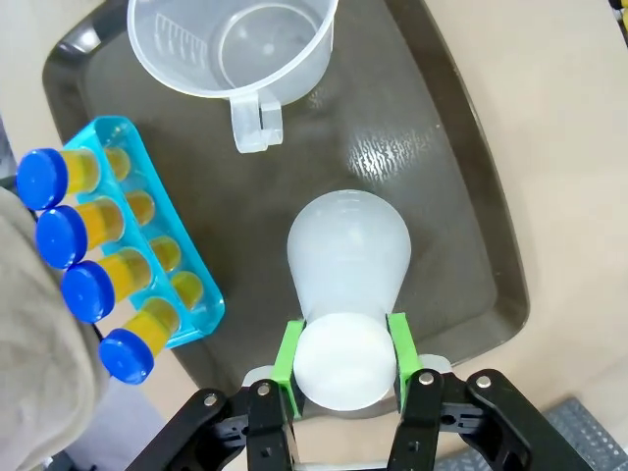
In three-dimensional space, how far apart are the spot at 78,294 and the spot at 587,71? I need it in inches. 16.3
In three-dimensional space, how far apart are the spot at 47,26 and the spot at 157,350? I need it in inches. 12.4
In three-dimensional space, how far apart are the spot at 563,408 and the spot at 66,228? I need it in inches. 19.2
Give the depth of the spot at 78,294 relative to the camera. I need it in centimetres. 16.3
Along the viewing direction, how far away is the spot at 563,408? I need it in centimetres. 31.0
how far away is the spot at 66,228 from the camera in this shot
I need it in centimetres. 15.4
